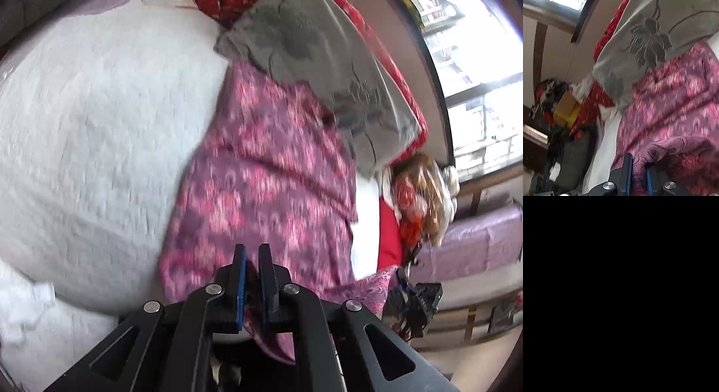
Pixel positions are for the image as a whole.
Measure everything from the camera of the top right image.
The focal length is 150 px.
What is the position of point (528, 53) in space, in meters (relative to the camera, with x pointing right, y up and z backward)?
(-0.822, 0.422, -1.057)

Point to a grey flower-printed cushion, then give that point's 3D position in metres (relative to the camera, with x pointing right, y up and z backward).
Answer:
(669, 15), at (0.128, 0.236, -0.348)

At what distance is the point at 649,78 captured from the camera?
47.1cm

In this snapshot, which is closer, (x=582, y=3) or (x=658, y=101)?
(x=658, y=101)

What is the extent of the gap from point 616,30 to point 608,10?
36.3 centimetres

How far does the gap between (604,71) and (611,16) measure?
1.299ft

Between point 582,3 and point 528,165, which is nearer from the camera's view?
point 582,3

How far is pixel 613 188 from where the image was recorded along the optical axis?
7.0cm

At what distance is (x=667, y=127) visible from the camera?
302mm

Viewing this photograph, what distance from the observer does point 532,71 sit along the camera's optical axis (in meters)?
1.204

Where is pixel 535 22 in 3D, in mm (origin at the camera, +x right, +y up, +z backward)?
(-645, 583, -846)

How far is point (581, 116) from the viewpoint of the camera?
3.593 ft

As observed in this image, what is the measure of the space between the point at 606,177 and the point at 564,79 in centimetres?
94.7

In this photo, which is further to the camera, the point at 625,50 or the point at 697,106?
the point at 625,50

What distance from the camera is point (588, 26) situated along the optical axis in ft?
2.707

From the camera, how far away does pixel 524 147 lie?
2746mm

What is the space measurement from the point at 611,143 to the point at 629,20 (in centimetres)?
49.8

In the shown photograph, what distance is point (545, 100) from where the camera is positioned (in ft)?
3.509
